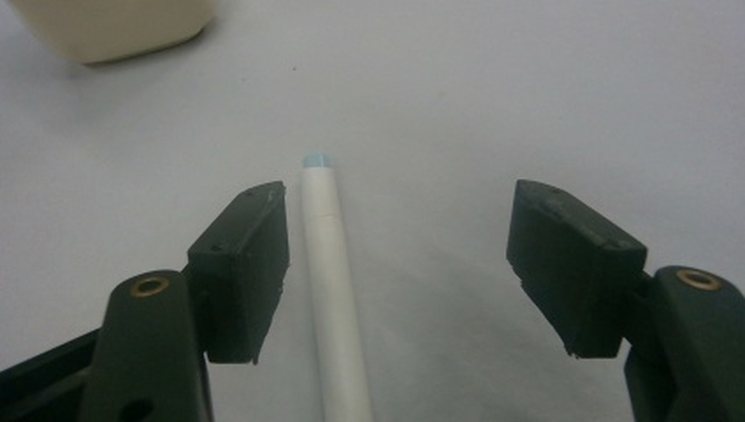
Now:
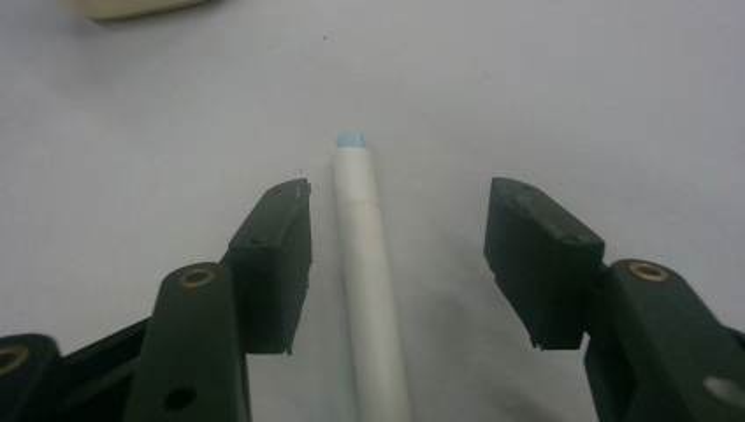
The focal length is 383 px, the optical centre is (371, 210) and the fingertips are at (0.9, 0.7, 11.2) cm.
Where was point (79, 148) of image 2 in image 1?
[72, 181]
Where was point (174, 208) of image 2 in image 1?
[158, 231]
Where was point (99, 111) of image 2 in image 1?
[90, 146]
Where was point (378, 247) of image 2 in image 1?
[340, 258]
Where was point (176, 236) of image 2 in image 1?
[159, 257]
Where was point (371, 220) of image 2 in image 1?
[334, 233]
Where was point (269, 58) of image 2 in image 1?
[244, 90]
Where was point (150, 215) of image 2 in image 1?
[136, 239]
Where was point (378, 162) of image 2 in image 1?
[344, 180]
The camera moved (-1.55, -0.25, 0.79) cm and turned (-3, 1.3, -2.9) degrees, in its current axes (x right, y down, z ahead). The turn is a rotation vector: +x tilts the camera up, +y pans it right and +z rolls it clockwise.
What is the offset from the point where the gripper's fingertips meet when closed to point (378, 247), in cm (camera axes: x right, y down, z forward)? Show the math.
In image 1: (340, 258)
Lens distortion: small
Without the rotation = (340, 258) rotated by (3, -1.3, 2.9) degrees = (330, 236)
Disparity in x = 330 - 378 = -48 px
Pixels from centre = 330 - 371 = -41 px
Depth = (focal length · move right - pixels from centre · move ahead) / disparity = (383 · (-1.55) - (-41) · 0.79) / (-48) = (-593.65 - (-32.39)) / (-48) = -561.26 / (-48) = 11.7 cm
Right of the camera = (x - centre x) · depth / focal length = (378 - 371) · 11.7 / 383 = 0.2 cm
Down from the camera = (y - centre y) · depth / focal length = (247 - 210) · 11.7 / 383 = 1.1 cm
Offset = (right, down, depth) - fingertips = (0.2, 1.1, 11.7) - (0.9, 0.7, 11.2) = (-0.7, 0.4, 0.5) cm
Between the fingers? yes
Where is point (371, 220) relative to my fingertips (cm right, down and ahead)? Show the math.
In image 1: (334, 233)
Lens distortion: small
Without the rotation = (334, 233) rotated by (3, -1.3, 2.9) degrees = (325, 211)
Disparity in x = 325 - 371 = -46 px
Pixels from centre = 325 - 371 = -46 px
Depth = (focal length · move right - pixels from centre · move ahead) / disparity = (383 · (-1.55) - (-46) · 0.79) / (-46) = (-593.65 - (-36.34)) / (-46) = -557.31 / (-46) = 12.1 cm
Right of the camera = (x - centre x) · depth / focal length = (371 - 371) · 12.1 / 383 = 0.0 cm
Down from the camera = (y - centre y) · depth / focal length = (220 - 210) · 12.1 / 383 = 0.3 cm
Offset = (right, down, depth) - fingertips = (0.0, 0.3, 12.1) - (0.9, 0.7, 11.2) = (-0.9, -0.4, 0.9) cm
Between the fingers? maybe
